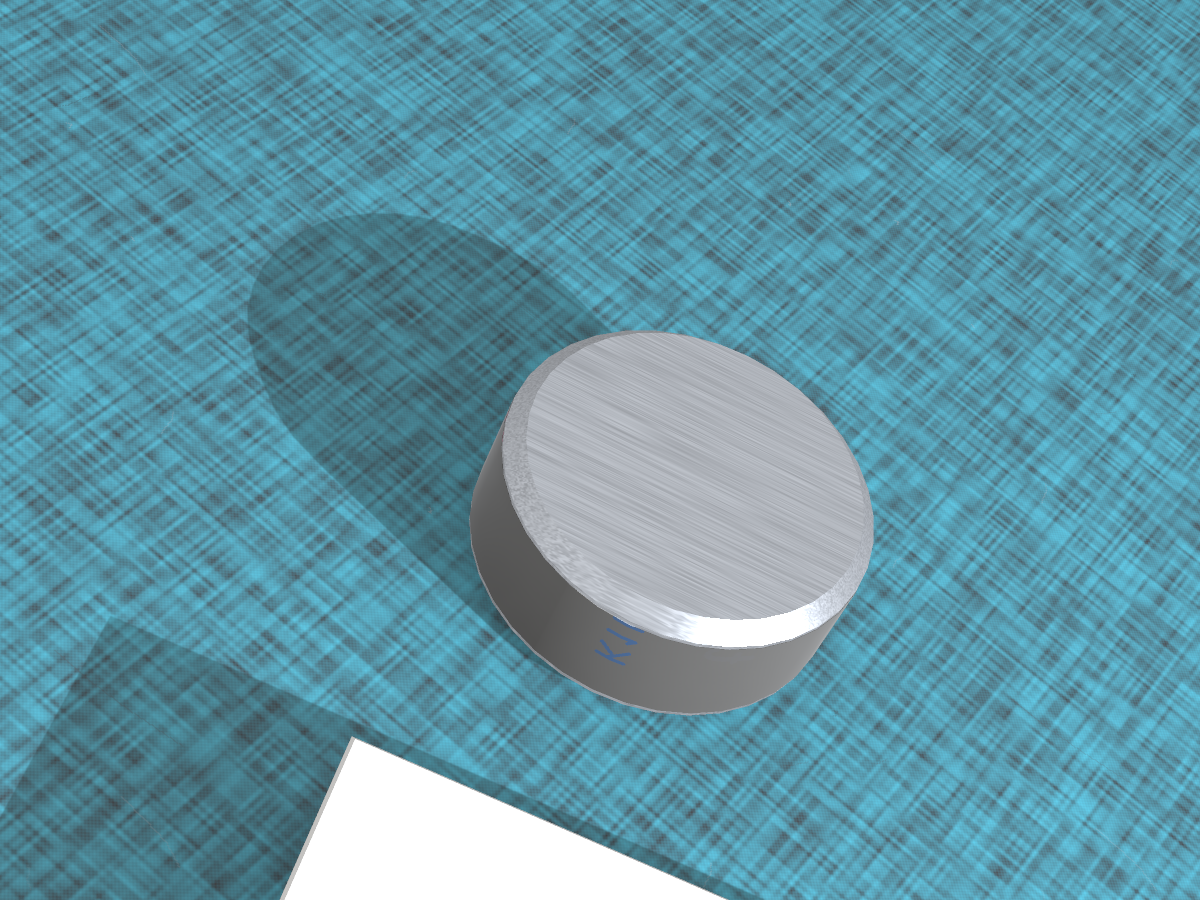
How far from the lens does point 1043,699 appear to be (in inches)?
22.83

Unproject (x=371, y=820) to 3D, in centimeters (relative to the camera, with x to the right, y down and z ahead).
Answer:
(-4.3, 7.0, 47.3)

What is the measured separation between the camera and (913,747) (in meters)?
0.56

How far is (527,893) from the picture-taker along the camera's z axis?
1.553 feet

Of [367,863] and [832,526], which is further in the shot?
[832,526]

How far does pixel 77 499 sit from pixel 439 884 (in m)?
0.12

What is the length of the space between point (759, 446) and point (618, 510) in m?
0.04

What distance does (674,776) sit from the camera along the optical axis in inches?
21.06

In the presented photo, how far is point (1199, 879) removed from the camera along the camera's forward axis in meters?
0.56

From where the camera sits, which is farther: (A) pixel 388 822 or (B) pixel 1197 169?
(B) pixel 1197 169

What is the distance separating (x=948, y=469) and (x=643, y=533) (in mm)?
118

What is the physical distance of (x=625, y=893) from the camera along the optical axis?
48.0cm

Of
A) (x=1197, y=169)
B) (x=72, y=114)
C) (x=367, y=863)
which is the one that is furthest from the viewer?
(x=1197, y=169)

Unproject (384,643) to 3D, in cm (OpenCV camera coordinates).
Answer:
(-4.6, 4.1, 53.3)

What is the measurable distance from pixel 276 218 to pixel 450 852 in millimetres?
187

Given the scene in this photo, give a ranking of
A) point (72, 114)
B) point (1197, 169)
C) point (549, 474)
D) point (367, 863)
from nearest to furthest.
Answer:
1. point (367, 863)
2. point (549, 474)
3. point (72, 114)
4. point (1197, 169)

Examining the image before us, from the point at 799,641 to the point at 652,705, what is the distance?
0.03m

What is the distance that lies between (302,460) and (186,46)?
12.8cm

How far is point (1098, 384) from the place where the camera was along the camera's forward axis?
0.65m

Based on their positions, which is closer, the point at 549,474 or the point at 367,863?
the point at 367,863

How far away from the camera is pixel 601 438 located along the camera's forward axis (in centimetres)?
54.0

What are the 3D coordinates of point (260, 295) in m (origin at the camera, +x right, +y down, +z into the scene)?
(-0.078, -0.036, 0.582)

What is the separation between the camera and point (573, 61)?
0.67m
